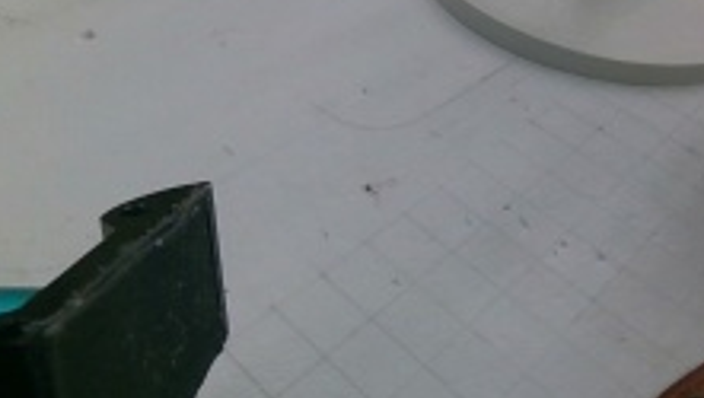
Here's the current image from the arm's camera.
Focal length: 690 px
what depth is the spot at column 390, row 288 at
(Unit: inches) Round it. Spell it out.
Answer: Nine inches
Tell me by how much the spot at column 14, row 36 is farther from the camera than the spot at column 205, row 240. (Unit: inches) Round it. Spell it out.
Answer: Nine inches
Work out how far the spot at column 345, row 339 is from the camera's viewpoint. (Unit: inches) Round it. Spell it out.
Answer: Nine inches
